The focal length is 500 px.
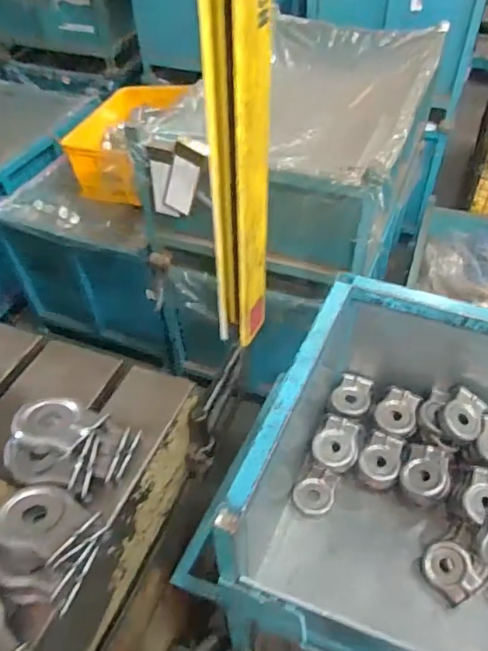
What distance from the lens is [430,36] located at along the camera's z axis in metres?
2.059

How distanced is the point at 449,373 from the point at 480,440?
0.598 ft

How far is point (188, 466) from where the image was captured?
89.1 cm

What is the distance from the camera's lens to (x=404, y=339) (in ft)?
4.054

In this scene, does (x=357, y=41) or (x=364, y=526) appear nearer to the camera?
(x=364, y=526)

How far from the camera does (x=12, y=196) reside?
2.112 meters

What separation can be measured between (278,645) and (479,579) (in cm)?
59.8

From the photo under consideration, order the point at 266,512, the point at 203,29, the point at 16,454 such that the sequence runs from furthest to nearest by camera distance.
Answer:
the point at 266,512
the point at 16,454
the point at 203,29

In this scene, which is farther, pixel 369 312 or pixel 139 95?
pixel 139 95

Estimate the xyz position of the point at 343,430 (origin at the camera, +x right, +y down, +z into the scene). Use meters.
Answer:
(0.226, 0.246, 1.109)

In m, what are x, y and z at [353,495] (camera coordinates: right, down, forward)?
(0.256, 0.402, 1.121)

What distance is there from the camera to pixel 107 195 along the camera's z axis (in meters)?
2.203

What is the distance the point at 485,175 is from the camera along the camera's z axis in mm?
2487

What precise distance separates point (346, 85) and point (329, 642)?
6.257 ft

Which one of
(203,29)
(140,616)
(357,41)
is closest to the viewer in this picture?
(203,29)

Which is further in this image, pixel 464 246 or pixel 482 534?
pixel 464 246

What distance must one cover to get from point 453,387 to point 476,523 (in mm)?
320

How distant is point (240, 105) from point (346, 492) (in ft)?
2.845

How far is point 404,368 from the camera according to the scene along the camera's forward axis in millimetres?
1247

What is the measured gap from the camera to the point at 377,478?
3.531ft

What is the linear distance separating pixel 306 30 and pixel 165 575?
207.7cm

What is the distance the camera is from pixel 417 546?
1.010 metres

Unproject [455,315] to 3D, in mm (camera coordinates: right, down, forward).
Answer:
(435, -13, 1030)
